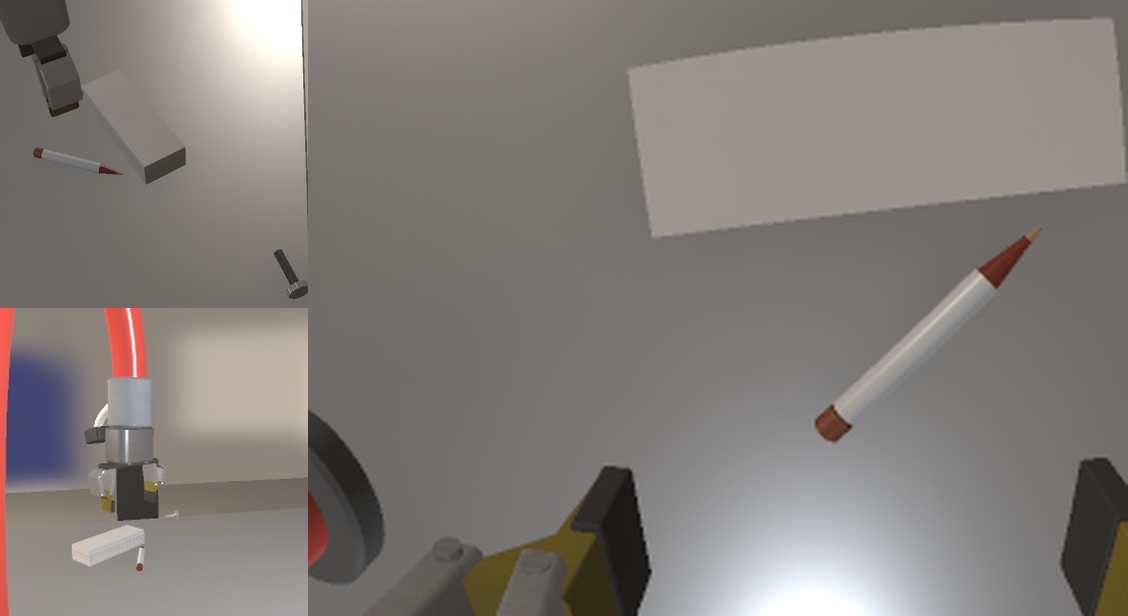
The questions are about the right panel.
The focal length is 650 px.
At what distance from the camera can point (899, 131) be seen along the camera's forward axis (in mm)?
152

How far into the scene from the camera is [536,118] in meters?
0.195

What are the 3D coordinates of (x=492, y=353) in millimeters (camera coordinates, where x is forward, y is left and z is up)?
(223, 81, -17)

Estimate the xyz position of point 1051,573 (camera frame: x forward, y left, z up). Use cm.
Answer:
(21.3, -12.4, -10.7)

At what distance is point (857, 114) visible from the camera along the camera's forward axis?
0.502 ft

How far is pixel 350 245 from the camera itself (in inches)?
8.78

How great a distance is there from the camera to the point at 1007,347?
0.190 metres

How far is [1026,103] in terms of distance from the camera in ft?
0.472

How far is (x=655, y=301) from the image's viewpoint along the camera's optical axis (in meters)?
0.206

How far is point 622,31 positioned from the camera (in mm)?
183

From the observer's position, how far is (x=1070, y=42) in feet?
0.448
